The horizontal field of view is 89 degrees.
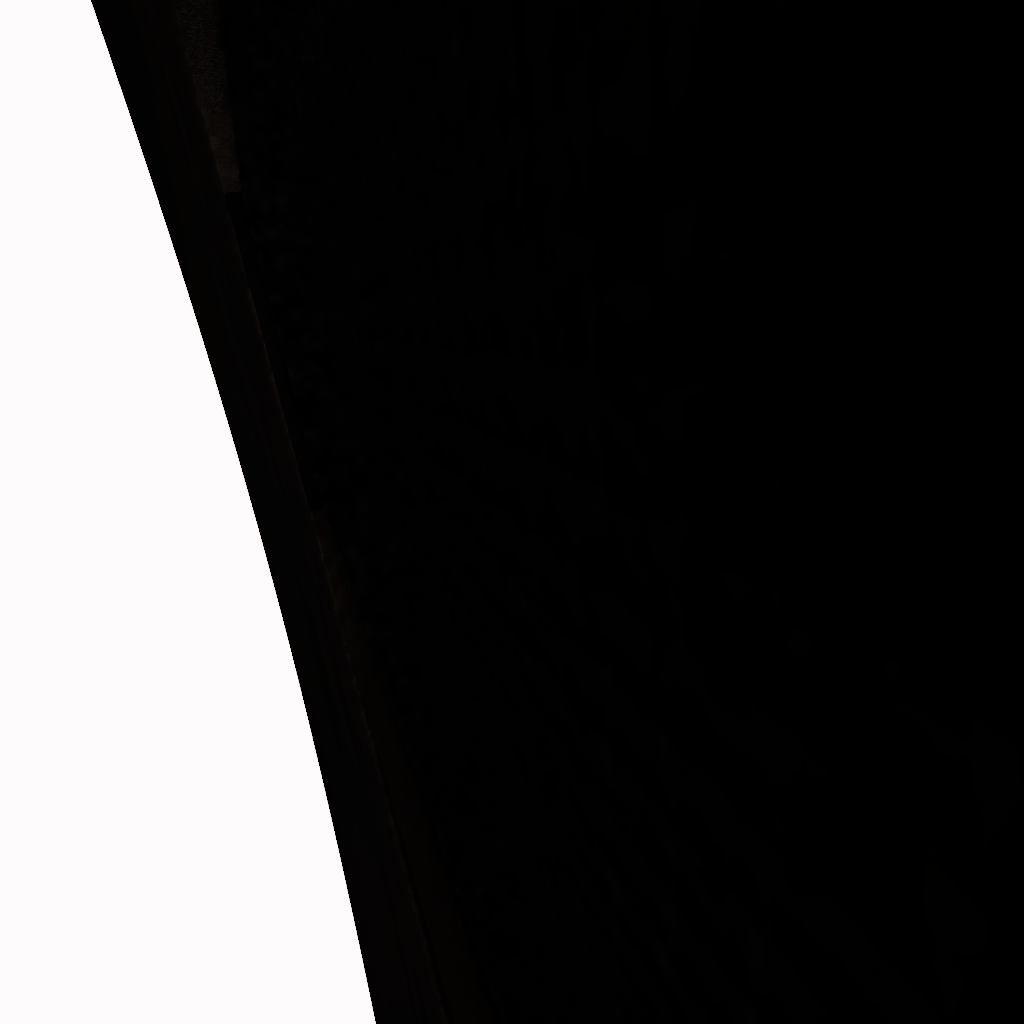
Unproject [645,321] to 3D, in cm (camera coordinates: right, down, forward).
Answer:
(2.6, -3.7, 10.2)

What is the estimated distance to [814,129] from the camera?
6.5 centimetres

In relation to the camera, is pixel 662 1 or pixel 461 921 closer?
pixel 662 1

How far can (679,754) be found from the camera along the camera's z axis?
130mm

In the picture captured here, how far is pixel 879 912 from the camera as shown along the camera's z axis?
0.09 meters

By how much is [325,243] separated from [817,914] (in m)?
0.52

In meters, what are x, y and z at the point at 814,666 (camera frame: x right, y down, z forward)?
(0.049, 0.025, 0.085)

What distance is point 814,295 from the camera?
0.230ft

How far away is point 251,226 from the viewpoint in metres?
2.16

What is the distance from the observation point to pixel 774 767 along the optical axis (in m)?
0.10

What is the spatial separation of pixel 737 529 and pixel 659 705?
0.06 meters

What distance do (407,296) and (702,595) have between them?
0.21m

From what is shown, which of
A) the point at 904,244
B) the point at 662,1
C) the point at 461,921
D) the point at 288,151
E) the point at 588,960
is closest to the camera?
the point at 904,244

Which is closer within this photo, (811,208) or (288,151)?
(811,208)

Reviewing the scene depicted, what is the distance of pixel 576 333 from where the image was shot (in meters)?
0.12

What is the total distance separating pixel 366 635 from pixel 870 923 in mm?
1596

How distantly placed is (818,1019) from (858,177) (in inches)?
5.93

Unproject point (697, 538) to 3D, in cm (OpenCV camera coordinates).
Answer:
(3.7, 0.5, 10.4)

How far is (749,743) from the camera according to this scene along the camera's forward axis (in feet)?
0.34

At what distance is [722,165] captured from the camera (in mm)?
78

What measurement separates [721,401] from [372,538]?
665mm

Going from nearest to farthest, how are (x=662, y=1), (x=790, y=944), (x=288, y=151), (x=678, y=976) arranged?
(x=662, y=1), (x=790, y=944), (x=678, y=976), (x=288, y=151)
